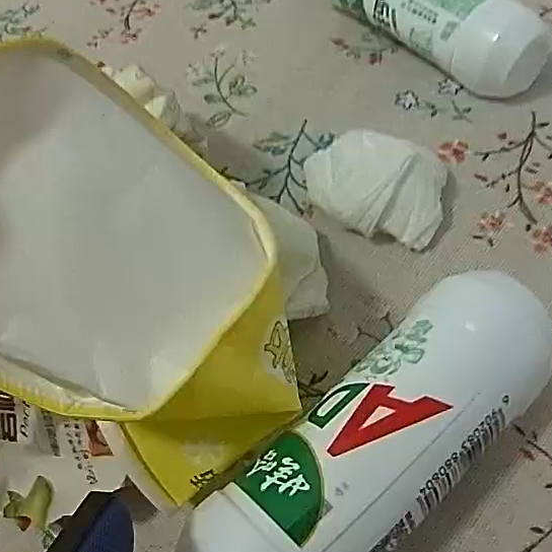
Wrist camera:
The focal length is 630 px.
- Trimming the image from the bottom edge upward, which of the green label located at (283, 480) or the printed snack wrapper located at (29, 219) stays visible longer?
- The printed snack wrapper
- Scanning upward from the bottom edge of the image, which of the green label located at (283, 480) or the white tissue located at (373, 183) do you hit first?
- The green label
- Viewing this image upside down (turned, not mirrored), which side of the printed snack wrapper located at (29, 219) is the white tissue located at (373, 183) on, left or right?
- Left
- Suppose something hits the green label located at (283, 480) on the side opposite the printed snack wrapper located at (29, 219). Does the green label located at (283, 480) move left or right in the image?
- Left
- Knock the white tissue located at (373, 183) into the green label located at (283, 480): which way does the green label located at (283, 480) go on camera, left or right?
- Left
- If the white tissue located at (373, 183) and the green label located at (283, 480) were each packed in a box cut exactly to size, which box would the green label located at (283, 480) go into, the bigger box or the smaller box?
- The smaller box
